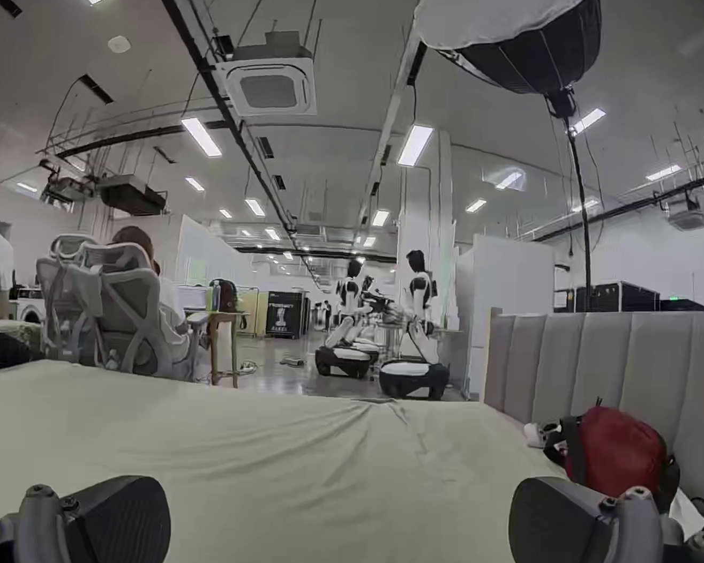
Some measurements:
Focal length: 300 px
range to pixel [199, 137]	4.066 meters
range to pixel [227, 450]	0.510 meters
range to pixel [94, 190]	5.498 meters
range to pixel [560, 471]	0.460 meters
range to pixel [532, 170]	6.658 meters
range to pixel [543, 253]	3.014 meters
